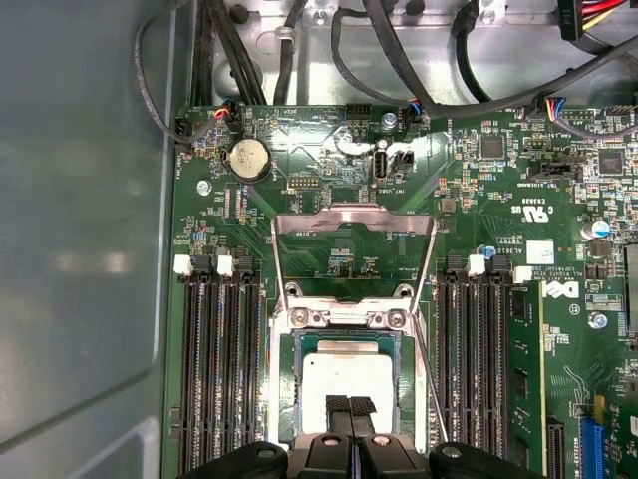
The small square cpu at 348,381 — depth?
~184 millimetres.
please estimate depth for the thin metal locking lever at 431,383
~187 millimetres.
distance the green motherboard at 329,180 and the small square cpu at 348,381
~99 millimetres.
Which sits closer to the camera, the round silver coin battery at 247,159 or the surface at 391,463, in this frame?
The surface at 391,463.
What is the distance between the camera and the thin silver cpu cover at 349,219?
~142 millimetres.
Distance of the green motherboard at 329,180 from the lens?
~201 millimetres.
